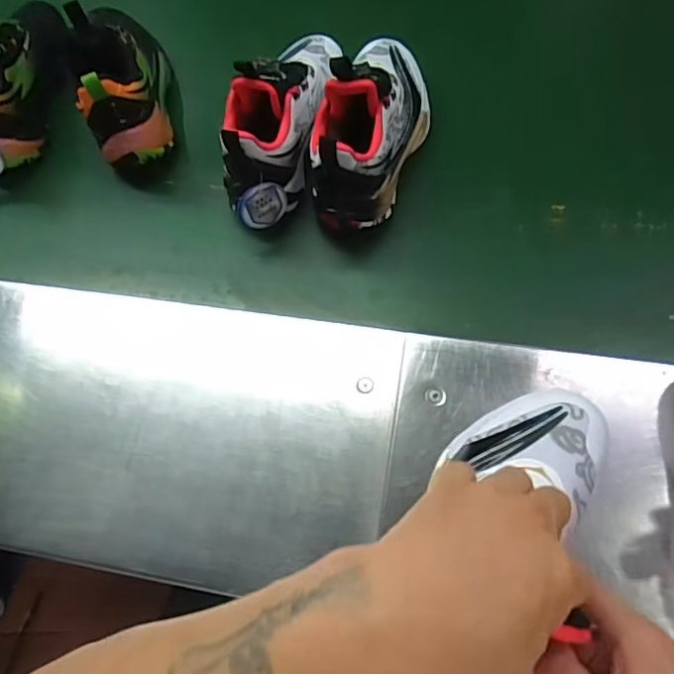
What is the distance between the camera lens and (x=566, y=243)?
55.3cm

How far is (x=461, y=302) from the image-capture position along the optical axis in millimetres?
535

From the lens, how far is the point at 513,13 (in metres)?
0.821

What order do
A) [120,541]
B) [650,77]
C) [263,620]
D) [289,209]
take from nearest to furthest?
[263,620], [120,541], [289,209], [650,77]

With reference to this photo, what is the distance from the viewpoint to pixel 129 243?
613 millimetres

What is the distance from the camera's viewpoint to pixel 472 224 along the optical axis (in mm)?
581

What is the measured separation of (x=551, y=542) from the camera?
9.66 inches

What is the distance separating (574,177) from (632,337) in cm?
19.2

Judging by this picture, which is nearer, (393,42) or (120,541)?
(120,541)

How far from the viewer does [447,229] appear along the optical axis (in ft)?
1.904

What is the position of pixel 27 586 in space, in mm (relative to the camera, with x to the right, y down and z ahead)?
(-382, 308, 688)

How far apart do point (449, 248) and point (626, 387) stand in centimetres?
21.2

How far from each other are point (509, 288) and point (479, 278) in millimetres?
31

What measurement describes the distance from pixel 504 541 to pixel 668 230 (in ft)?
1.474

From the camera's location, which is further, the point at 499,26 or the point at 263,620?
the point at 499,26

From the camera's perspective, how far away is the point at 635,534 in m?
0.406

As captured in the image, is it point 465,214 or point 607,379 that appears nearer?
point 607,379

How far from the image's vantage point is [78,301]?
21.67 inches

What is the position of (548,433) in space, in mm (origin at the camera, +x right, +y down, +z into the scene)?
(146, 67, 384)

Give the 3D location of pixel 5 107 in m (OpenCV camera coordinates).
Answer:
(-0.358, -0.248, 0.602)

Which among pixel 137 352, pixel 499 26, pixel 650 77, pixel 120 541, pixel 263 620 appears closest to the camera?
pixel 263 620

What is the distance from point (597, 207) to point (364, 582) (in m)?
0.487

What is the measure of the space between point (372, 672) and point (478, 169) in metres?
0.538
